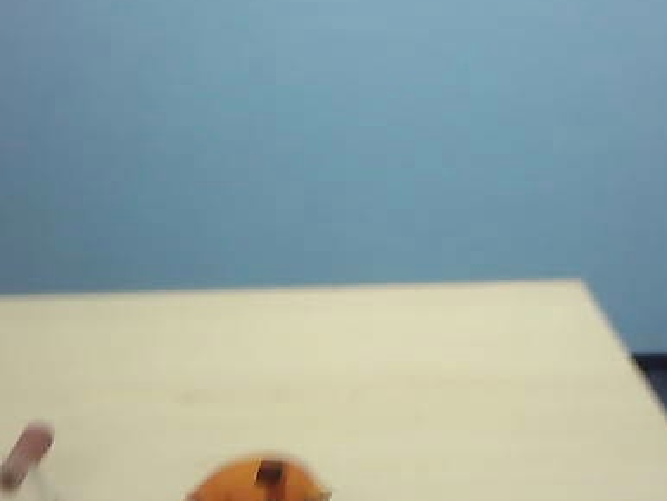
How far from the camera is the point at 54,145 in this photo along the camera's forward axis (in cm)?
175.5

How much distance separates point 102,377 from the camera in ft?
2.087

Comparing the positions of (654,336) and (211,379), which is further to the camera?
(654,336)

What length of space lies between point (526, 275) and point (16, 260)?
4.023ft

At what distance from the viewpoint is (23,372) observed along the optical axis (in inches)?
25.63

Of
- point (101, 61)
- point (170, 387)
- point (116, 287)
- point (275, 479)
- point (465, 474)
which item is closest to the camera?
point (275, 479)

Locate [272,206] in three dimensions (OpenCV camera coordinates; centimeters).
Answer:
(-14.4, -10.4, 184.7)

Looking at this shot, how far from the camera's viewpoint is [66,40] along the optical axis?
1669mm

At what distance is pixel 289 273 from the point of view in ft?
6.278

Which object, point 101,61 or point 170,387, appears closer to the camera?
point 170,387

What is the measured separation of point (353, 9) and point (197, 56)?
13.81 inches

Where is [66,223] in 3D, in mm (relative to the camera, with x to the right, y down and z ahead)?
(-608, -62, 1827)

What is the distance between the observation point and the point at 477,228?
1920mm

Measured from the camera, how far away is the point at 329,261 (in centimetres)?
191.6

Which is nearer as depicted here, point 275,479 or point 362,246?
point 275,479

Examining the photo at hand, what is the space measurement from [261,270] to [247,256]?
0.049 metres

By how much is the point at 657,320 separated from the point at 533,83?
0.740 meters

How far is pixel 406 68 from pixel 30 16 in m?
0.798

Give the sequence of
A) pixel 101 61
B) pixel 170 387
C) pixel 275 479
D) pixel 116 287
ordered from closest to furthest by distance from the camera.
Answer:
pixel 275 479, pixel 170 387, pixel 101 61, pixel 116 287

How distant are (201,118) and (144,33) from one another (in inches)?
8.32

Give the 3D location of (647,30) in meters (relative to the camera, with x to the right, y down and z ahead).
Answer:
(0.714, -0.502, 1.755)

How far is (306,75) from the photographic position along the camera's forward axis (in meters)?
1.737

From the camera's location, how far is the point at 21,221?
181.7 centimetres
